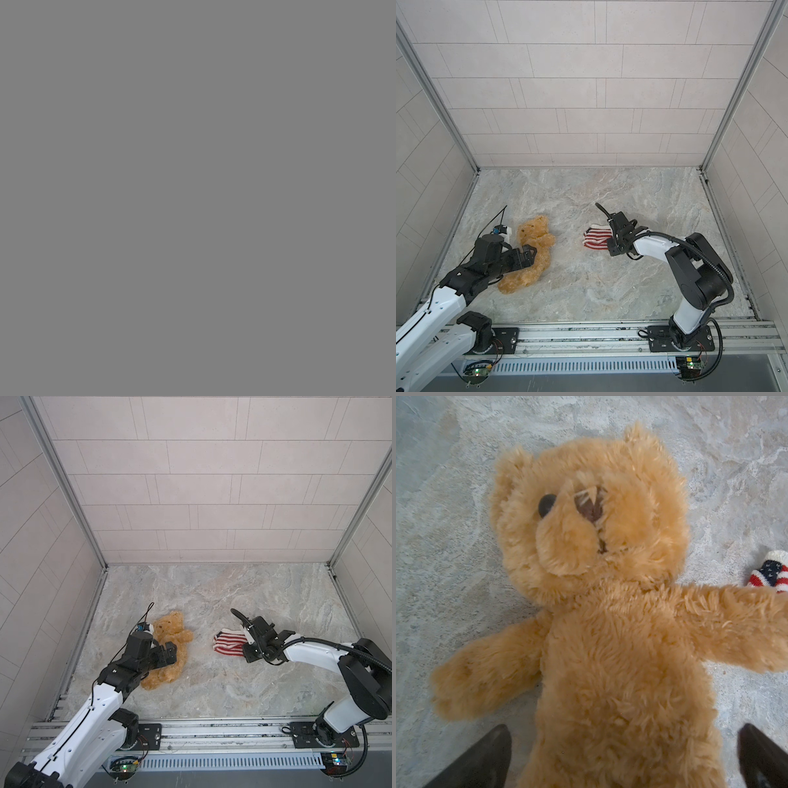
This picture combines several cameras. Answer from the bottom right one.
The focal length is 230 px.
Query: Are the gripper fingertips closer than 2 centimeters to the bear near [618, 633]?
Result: No.
